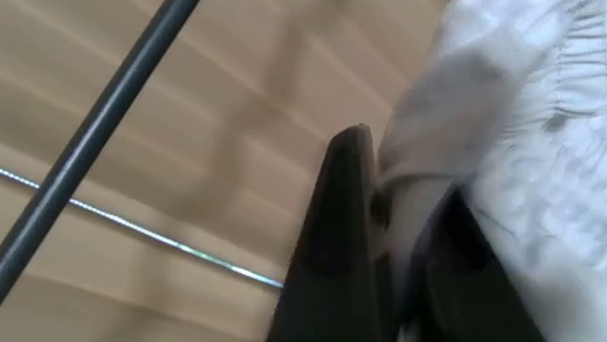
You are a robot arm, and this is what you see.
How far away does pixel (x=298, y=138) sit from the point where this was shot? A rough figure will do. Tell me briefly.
Measured from the camera, pixel (x=298, y=138) is 0.79 m away.

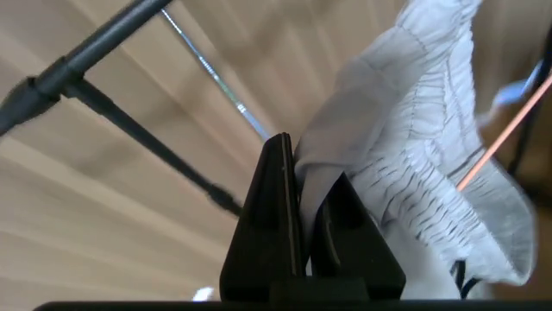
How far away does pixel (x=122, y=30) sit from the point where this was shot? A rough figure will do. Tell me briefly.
Measured from the camera, pixel (x=122, y=30) is 0.27 m away.

